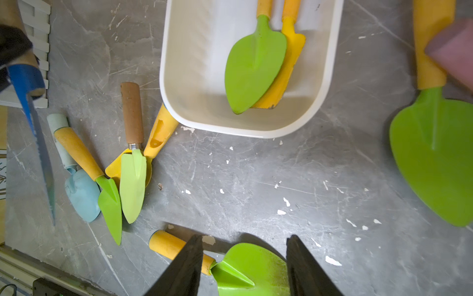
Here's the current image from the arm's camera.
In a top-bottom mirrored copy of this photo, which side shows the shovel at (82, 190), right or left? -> left
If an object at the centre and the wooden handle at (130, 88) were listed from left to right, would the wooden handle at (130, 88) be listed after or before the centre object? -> before
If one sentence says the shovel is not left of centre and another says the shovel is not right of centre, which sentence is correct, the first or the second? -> the second
